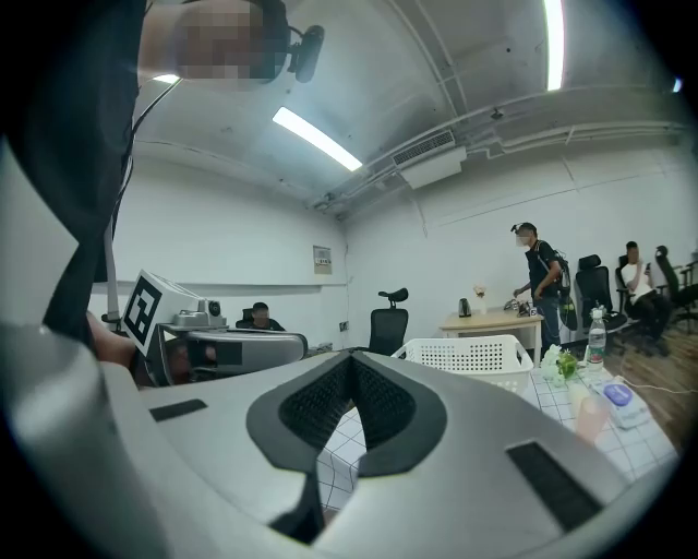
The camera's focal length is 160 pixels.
camera-nearest of the spot at pixel (392, 285) and the spot at pixel (344, 221): The spot at pixel (392, 285)
which farther the spot at pixel (462, 278) or the spot at pixel (375, 194): The spot at pixel (375, 194)
est. distance the spot at pixel (344, 221) to the spot at pixel (464, 244): 9 feet
the spot at pixel (464, 244) vs the spot at pixel (326, 186) nearer camera: The spot at pixel (464, 244)
the spot at pixel (470, 224) distance to camera: 7 feet
d(the spot at pixel (392, 285), the spot at pixel (470, 224)): 6 feet
